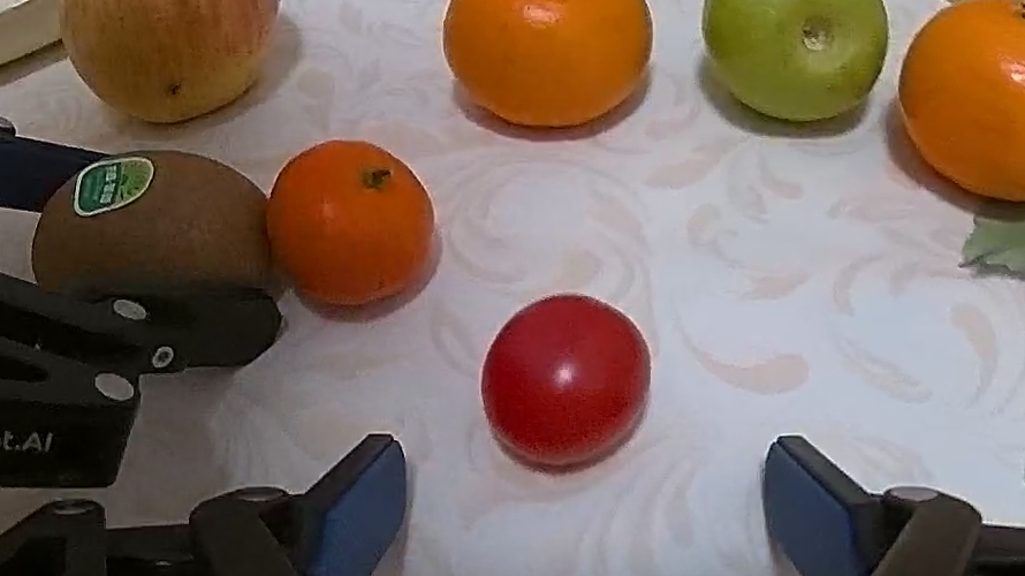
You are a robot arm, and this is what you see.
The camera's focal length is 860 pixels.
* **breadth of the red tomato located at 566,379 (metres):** 0.032
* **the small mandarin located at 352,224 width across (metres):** 0.039
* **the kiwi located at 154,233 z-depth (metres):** 0.175
